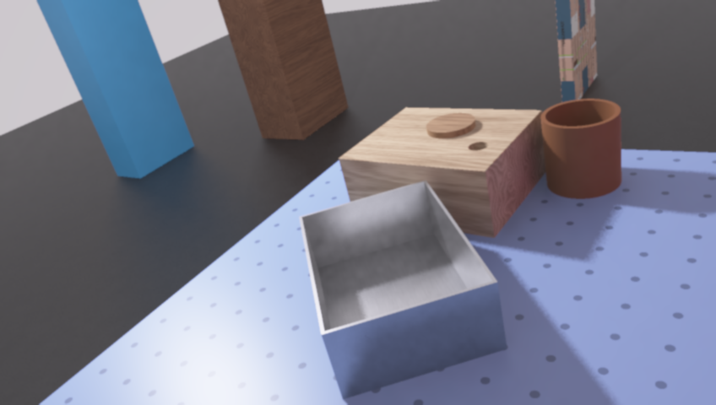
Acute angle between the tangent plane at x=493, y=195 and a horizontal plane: 90°
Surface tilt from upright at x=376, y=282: 90°
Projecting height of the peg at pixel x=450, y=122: 0.6 centimeters
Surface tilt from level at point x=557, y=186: 89°
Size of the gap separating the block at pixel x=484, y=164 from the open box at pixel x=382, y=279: 0.8 centimeters
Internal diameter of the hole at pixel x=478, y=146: 1.8 centimeters
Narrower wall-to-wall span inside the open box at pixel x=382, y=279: 10.8 centimeters
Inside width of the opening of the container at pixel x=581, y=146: 5.8 centimeters
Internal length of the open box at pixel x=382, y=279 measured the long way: 15.5 centimeters
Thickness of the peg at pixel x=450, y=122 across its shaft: 4.7 centimeters
